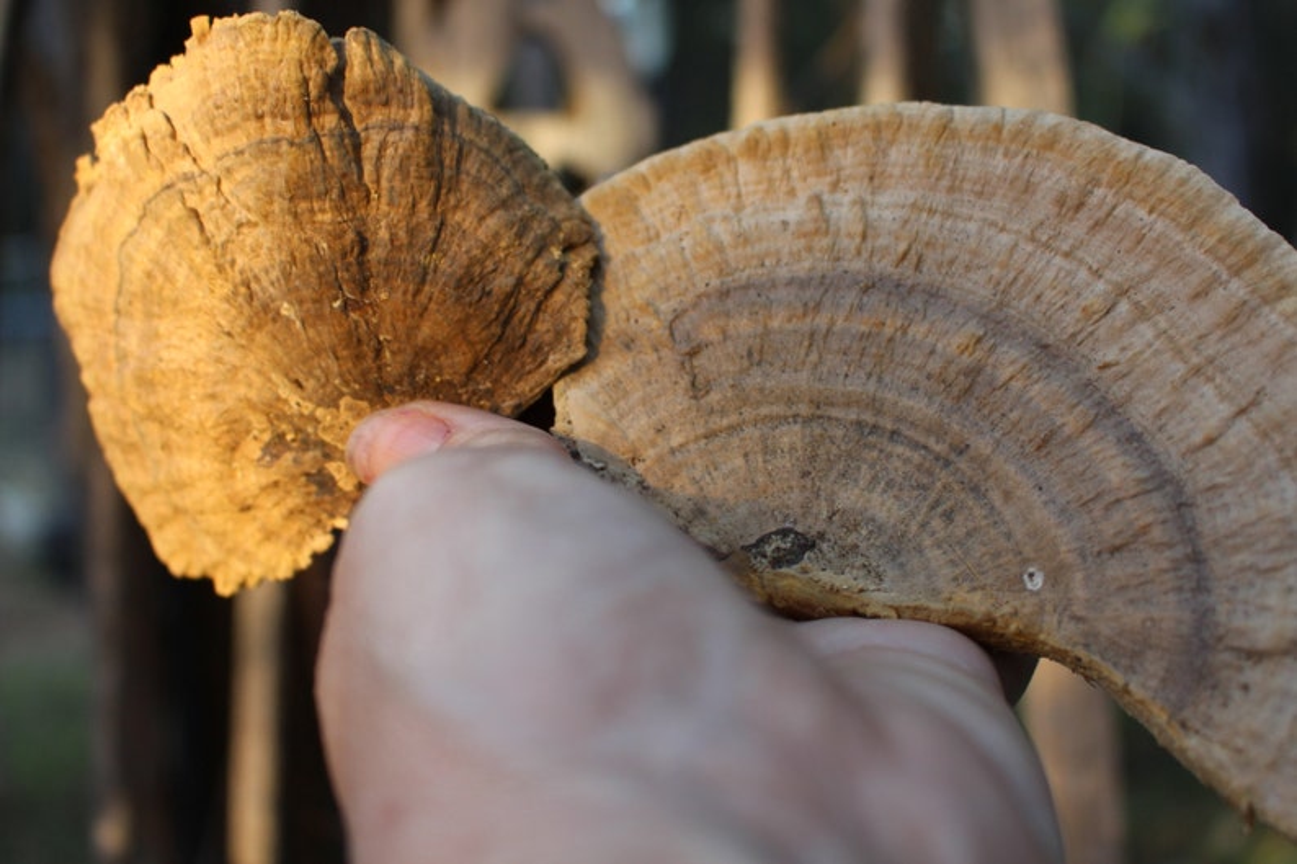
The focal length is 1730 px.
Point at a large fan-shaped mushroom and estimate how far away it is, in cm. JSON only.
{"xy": [298, 283], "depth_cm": 21.6}
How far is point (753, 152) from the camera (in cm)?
22.1
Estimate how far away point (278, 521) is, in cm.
24.2
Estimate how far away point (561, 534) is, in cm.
18.6
